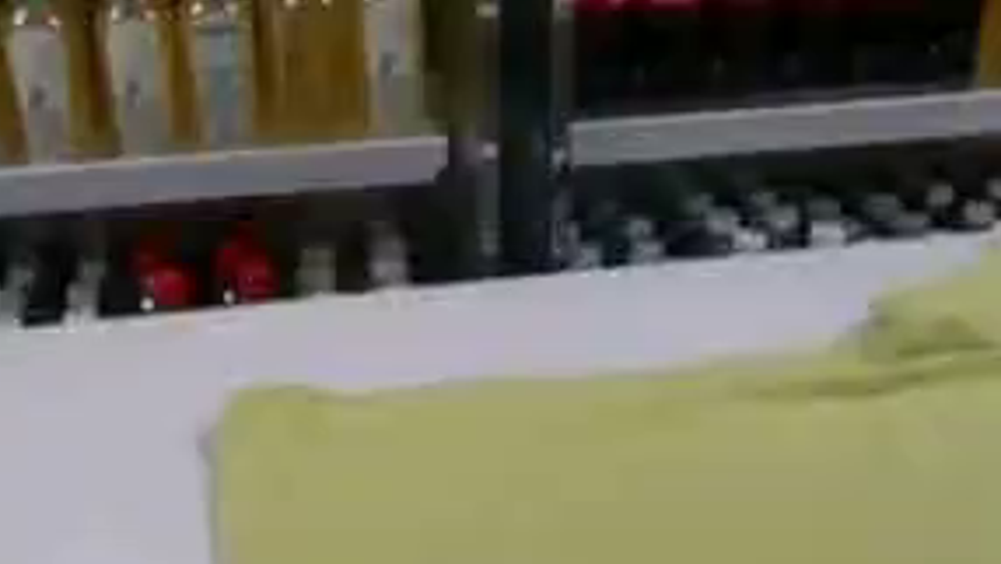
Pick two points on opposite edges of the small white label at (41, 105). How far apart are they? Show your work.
Real size ≈ 10.6 cm
Opposite edges: (36, 28), (45, 158)
Size in the image = √((45 − 36)² + (158 − 28)²) = 130 px
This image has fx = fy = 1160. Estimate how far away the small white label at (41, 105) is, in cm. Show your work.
Distance from the camera = focal length × real size ÷ size in the image = 1160 × 10.6 ÷ 130 = 94.6 cm
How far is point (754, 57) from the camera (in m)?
1.079
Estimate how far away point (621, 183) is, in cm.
126.7
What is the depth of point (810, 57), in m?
1.088
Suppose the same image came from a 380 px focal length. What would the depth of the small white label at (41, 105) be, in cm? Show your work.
Distance from the camera = focal length × real size ÷ size in the image = 380 × 10.6 ÷ 130 = 31.0 cm
